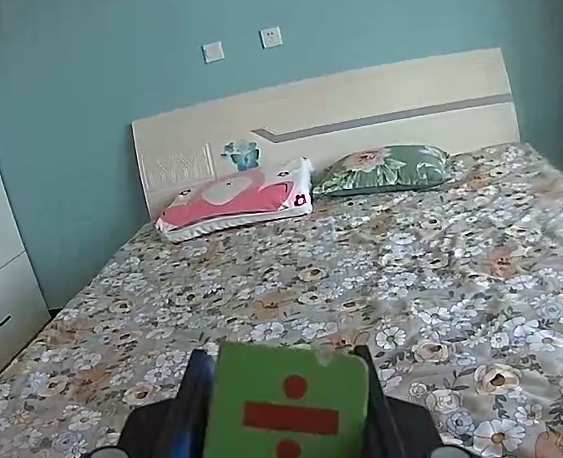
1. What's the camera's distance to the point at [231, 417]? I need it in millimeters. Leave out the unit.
89
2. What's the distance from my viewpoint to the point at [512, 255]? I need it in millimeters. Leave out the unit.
1225
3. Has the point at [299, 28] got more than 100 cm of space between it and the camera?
yes
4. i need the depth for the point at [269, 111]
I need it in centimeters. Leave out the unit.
228.6
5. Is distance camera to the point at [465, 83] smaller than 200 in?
yes
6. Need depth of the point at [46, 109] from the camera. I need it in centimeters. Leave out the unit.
244.7
